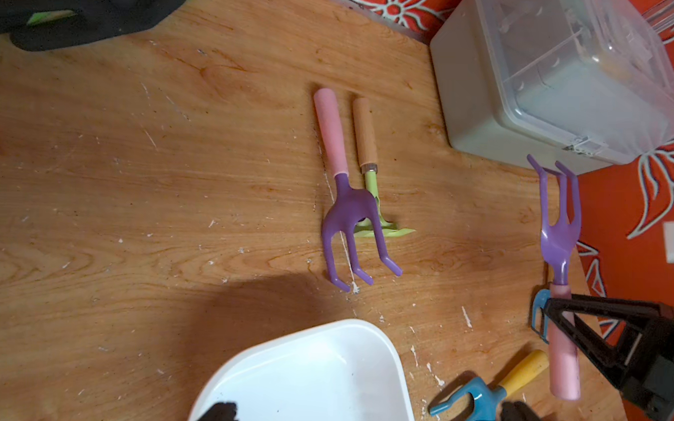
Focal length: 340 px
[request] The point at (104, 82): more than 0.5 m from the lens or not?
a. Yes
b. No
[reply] b. No
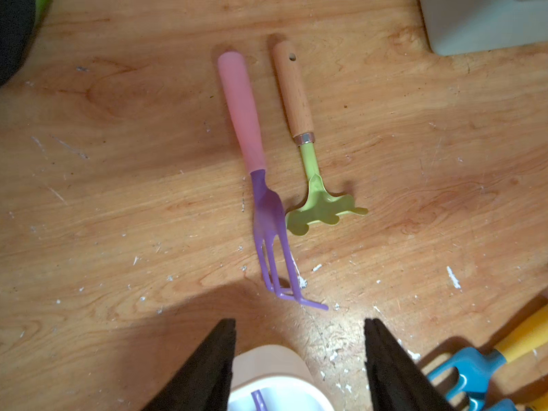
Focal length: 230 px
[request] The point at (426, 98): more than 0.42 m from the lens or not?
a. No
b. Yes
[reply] a. No
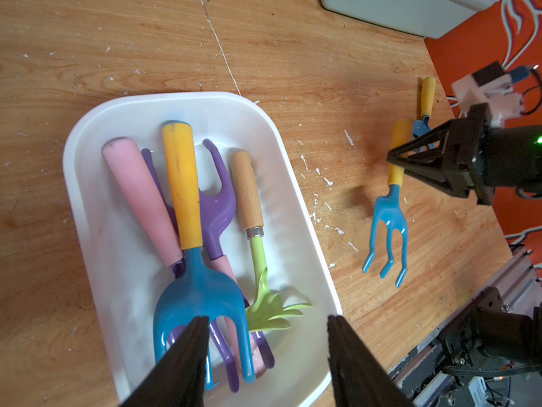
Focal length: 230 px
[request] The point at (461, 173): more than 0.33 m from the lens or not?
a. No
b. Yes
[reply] a. No
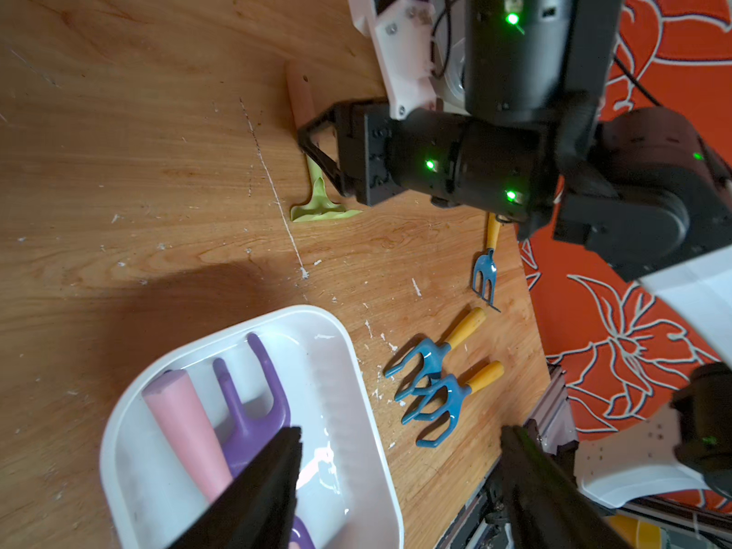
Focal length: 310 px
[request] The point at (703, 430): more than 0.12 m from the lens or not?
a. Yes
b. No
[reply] a. Yes
